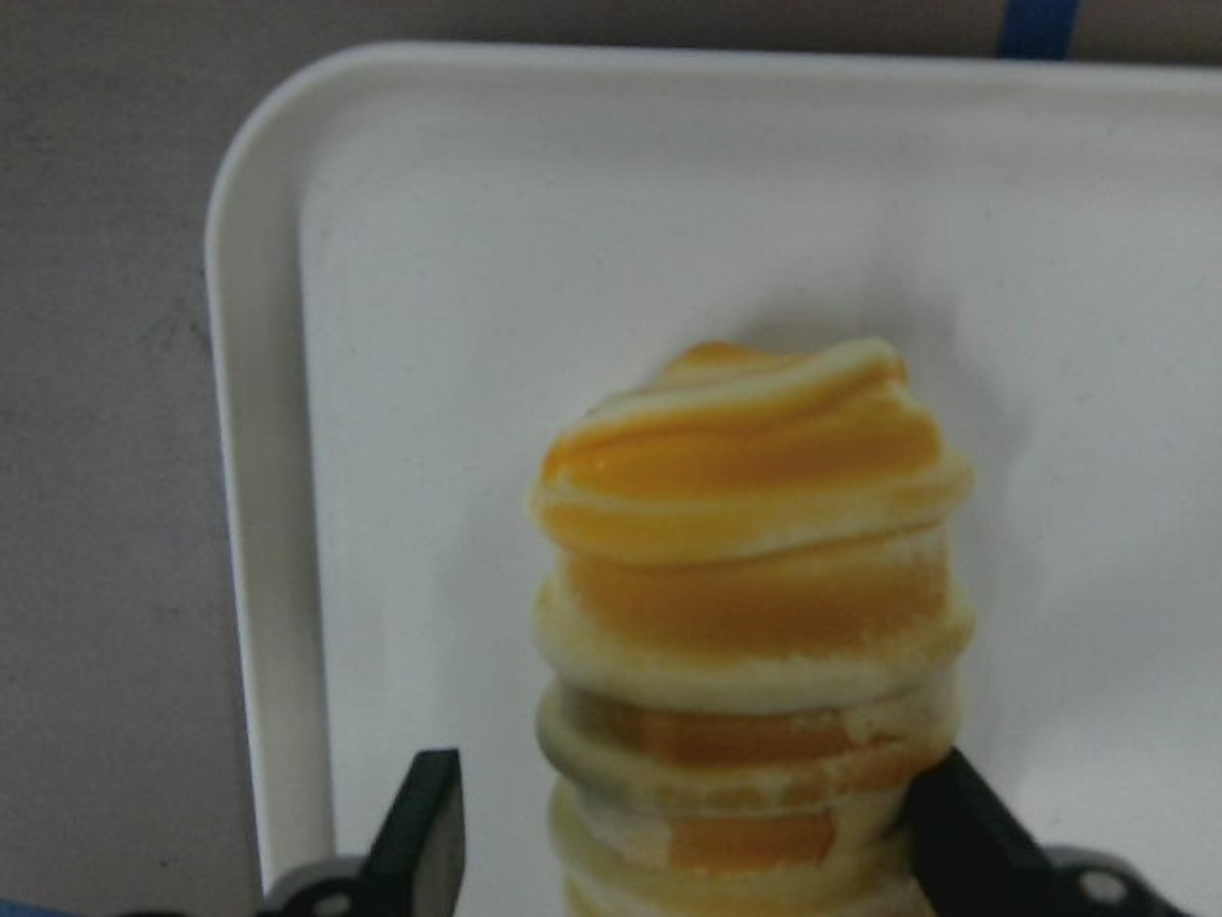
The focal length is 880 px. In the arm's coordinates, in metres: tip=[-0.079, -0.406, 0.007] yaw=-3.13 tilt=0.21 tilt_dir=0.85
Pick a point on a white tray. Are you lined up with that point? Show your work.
White tray: at (464, 239)
Spot straight below the gripper: (685, 752)
Offset right in the picture ≈ -0.036 m
Offset up in the picture ≈ 0.096 m
Picture right, in the arm's axes = (cos(yaw), sin(yaw)) = (cos(-3.13), sin(-3.13)) = (-1.000, -0.012)
Picture up, in the arm's axes = (-sin(yaw), cos(yaw)) = (0.012, -1.000)
Move = offset right × picture right + offset up × picture up = -0.036 × (-1.000, -0.012) + 0.096 × (0.012, -1.000) = (0.037, -0.096) m
New position = tip + move = (-0.079, -0.406) + (0.037, -0.096) = (-0.042, -0.502) m
Distance to move = √(0.037² + (-0.096)²) = 0.103 m
Lined up (within 0.02 m)? 0.103 ≥ 0.02, so no
